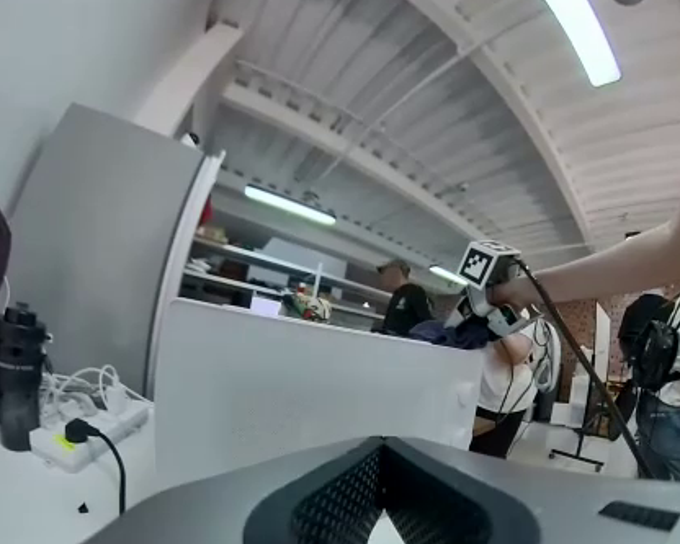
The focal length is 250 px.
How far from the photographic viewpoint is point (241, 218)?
12.144 ft

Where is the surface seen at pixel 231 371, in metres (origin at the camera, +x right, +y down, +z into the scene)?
(-0.098, 0.084, 0.201)

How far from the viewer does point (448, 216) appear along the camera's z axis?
10.287 ft

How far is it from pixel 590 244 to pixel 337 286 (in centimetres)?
399.8

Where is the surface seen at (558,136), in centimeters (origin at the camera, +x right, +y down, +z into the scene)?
(183.3, -131.1, 157.9)

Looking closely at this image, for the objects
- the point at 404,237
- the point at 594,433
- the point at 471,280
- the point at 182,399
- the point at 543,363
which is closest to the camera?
the point at 182,399

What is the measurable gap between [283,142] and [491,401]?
10.042 feet

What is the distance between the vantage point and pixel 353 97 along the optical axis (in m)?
1.983

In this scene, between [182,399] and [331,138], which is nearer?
[182,399]

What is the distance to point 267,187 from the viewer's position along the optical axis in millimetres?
3697

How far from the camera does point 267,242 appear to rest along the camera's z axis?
4394 millimetres

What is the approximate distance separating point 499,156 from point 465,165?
385mm

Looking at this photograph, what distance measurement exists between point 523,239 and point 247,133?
416.3cm

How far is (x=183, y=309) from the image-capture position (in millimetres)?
192

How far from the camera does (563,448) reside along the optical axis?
1729 millimetres

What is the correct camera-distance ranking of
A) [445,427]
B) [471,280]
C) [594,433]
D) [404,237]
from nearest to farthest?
1. [445,427]
2. [471,280]
3. [594,433]
4. [404,237]

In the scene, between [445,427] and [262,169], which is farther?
[262,169]

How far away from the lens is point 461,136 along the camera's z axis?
2.057 m

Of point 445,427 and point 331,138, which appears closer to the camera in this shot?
point 445,427

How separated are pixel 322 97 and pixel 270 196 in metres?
1.295

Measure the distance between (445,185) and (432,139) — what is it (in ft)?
2.463

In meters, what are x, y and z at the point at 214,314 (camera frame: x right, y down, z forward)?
(-0.107, 0.033, 0.203)

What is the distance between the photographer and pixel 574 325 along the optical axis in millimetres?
3019
